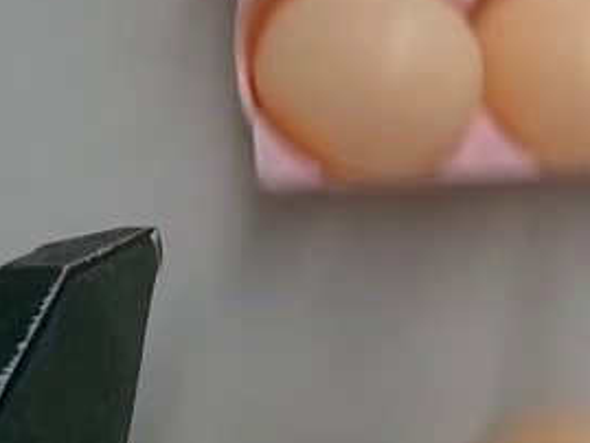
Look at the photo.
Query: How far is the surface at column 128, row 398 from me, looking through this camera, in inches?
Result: 3.7 in
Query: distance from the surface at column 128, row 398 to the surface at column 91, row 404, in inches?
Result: 0.6 in
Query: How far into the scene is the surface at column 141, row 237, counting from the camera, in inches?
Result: 3.8 in
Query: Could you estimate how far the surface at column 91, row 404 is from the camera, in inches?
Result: 3.1 in
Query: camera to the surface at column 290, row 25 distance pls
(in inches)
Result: 6.3 in
